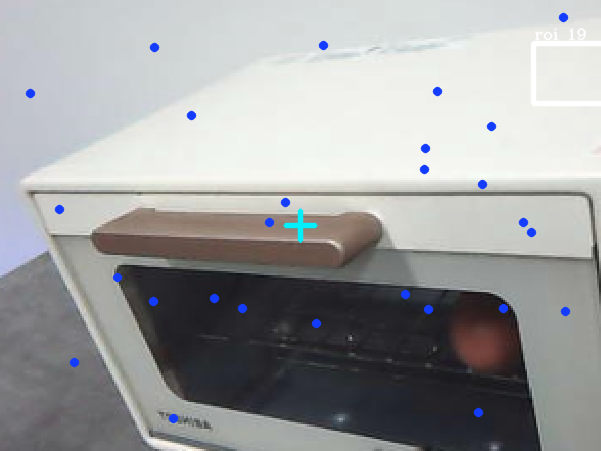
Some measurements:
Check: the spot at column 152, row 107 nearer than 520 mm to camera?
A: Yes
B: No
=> B
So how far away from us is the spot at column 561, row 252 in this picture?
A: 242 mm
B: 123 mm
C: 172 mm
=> A
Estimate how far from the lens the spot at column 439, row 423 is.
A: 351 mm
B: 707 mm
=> A
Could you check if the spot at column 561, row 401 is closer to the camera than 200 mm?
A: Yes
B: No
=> B
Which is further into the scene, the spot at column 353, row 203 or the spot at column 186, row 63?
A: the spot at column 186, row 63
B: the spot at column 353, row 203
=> A
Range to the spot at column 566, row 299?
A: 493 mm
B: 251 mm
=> B
